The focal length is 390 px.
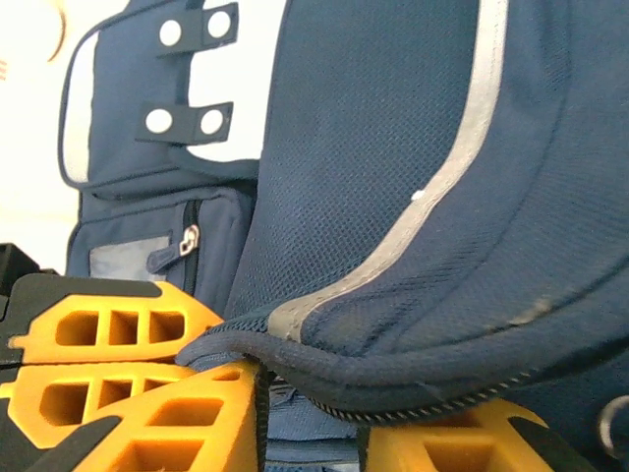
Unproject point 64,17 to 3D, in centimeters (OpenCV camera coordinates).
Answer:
(-30.7, -26.8, 47.6)

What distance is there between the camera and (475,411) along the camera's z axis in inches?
2.57

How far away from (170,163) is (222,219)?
57 mm

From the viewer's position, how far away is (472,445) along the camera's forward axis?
0.192 feet

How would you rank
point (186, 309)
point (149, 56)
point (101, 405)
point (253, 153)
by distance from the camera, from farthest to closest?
point (149, 56), point (253, 153), point (186, 309), point (101, 405)

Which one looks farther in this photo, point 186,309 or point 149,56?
point 149,56

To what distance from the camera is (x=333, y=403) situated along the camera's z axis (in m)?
0.064

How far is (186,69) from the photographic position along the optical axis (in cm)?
23.9

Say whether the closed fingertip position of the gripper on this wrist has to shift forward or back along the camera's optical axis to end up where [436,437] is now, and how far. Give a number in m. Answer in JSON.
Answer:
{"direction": "back", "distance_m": 0.035}

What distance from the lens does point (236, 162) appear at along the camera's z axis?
8.01 inches

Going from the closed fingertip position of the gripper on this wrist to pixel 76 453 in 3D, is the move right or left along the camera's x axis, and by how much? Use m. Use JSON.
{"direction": "left", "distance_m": 0.035}

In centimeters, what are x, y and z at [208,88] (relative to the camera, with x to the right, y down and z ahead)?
(-6.0, -8.4, 22.5)

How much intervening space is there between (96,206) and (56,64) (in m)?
0.332

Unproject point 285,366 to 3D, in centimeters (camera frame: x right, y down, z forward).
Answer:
(-0.5, 2.4, 7.1)

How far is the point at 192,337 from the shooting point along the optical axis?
120 mm

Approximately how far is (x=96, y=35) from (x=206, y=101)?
12.6cm

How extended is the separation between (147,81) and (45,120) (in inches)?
13.17

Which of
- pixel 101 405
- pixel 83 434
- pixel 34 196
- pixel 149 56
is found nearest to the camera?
pixel 83 434

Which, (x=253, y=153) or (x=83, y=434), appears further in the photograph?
(x=253, y=153)

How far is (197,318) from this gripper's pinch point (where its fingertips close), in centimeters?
4.8

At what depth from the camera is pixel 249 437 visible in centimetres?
7.1

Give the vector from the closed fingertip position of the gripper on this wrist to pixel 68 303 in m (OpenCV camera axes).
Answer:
(-0.070, -0.014, 0.016)

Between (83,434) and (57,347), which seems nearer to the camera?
(83,434)

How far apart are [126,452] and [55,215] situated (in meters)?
0.496

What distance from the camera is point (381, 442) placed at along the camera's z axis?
0.214ft

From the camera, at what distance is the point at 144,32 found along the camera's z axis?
259 mm
